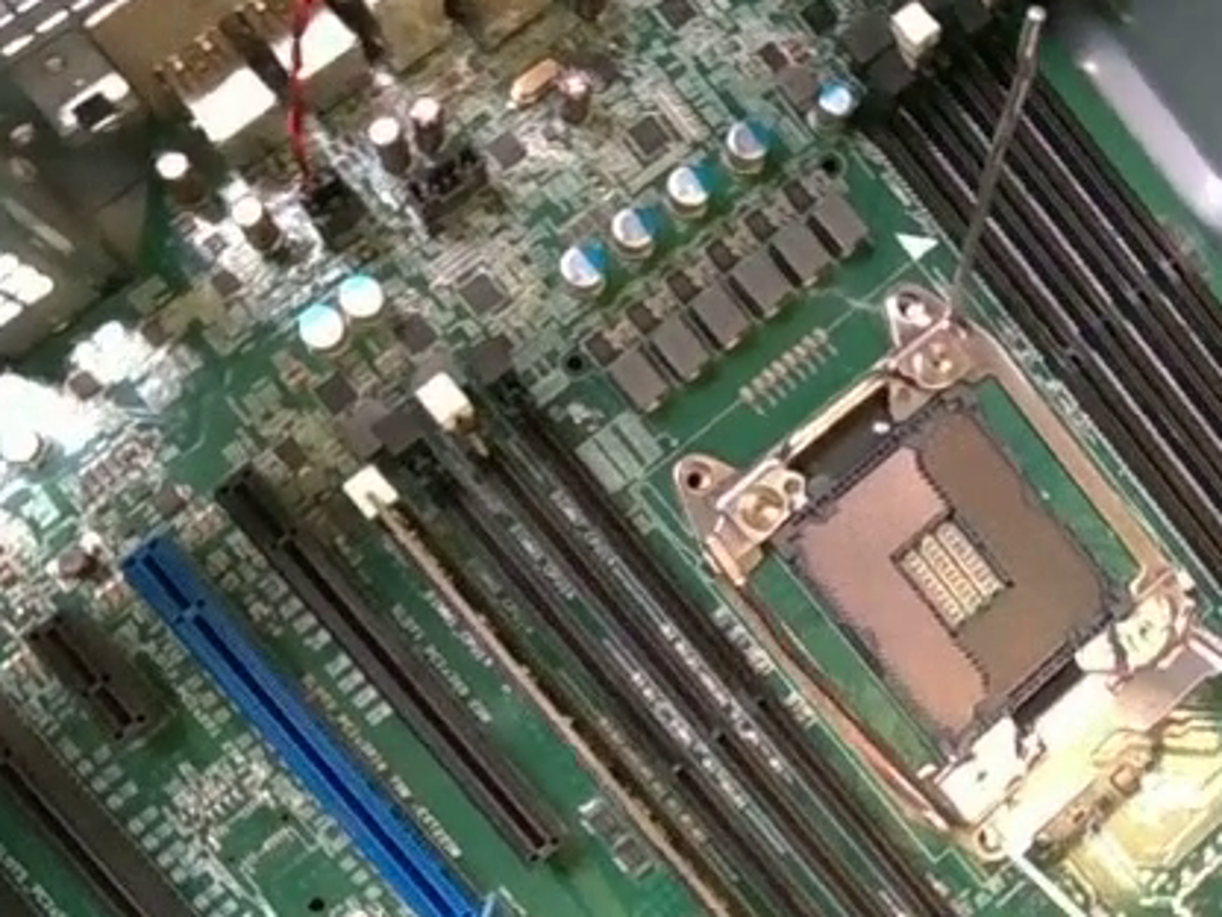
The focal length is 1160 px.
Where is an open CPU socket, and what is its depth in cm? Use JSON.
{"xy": [947, 568], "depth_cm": 23.5}
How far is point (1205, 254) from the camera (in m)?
0.246
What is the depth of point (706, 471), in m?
0.229
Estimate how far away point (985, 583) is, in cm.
23.5
